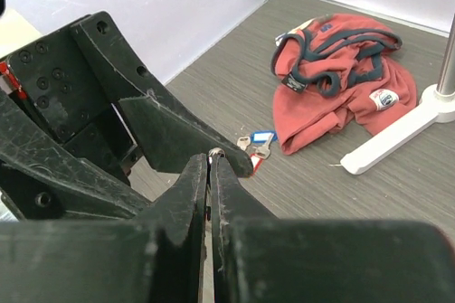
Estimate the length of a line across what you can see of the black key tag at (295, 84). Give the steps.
Physical size ≈ 4.1 cm
Opposite edges: (284, 76), (303, 90)
Apparent size = sqrt((303 - 284)^2 + (90 - 76)^2) = 24 px
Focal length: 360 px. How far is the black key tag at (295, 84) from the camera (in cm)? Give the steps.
Depth = focal length * physical size / apparent size = 360 * 4.1 / 24 = 61.5 cm
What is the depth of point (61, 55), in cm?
18.5
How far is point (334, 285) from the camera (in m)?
0.031
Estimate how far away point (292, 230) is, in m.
0.035
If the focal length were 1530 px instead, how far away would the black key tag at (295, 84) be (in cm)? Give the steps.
Depth = focal length * physical size / apparent size = 1530 * 4.1 / 24 = 261.4 cm
